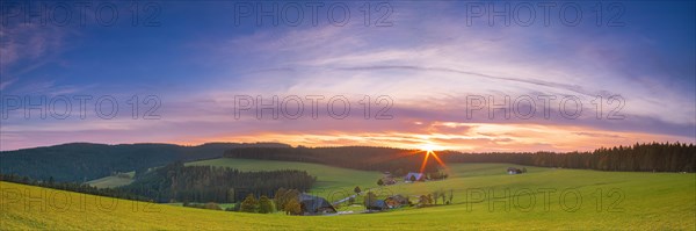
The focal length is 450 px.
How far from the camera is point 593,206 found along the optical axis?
57.1m

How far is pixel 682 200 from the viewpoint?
51219 millimetres

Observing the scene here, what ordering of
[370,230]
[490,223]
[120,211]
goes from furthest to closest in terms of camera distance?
[490,223] > [370,230] > [120,211]

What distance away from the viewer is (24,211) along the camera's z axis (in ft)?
80.4

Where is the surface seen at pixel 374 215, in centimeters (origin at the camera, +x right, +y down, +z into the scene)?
(329, 1257, 5628)

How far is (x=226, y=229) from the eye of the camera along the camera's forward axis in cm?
3244

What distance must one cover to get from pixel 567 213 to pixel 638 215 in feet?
25.2

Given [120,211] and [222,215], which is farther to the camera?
[222,215]

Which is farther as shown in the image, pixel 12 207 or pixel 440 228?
pixel 440 228

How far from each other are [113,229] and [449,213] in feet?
141

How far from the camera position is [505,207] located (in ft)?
210

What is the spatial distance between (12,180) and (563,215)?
61.5 m

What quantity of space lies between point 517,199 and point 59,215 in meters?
68.5

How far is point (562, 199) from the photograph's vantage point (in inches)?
2657

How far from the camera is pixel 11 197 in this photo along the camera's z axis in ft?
90.4

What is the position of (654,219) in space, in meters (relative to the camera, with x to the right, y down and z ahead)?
(29.42, 10.01, 42.81)

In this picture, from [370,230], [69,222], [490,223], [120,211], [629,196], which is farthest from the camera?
[629,196]

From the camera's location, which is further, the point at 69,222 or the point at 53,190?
the point at 53,190

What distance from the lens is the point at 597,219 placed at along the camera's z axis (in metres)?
45.9

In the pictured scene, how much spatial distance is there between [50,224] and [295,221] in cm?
2028

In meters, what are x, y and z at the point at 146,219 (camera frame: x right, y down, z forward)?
(-13.66, 7.08, 30.30)

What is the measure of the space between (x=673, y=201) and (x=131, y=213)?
5658cm

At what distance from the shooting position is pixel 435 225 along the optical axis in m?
42.4
